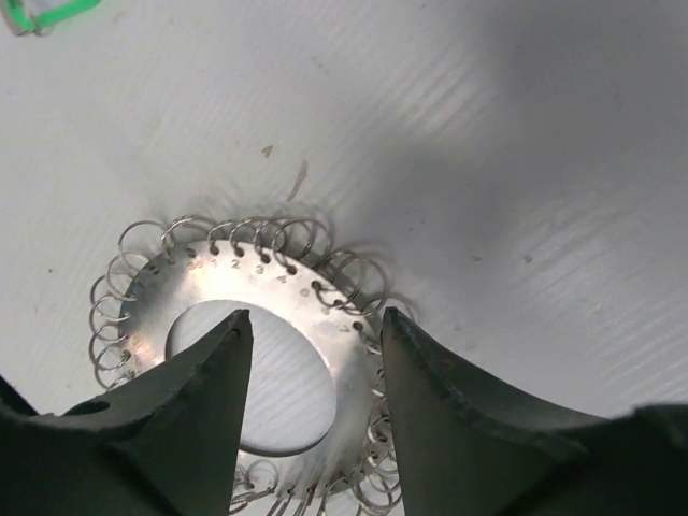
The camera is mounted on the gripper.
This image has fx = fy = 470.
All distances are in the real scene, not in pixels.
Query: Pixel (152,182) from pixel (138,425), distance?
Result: About 0.155 m.
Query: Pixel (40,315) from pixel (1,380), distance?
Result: About 0.084 m.
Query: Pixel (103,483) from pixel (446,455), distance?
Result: About 0.051 m.
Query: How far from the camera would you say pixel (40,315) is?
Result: It's about 0.244 m away.
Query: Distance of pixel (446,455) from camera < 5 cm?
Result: Nope
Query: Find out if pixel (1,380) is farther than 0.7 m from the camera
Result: Nope
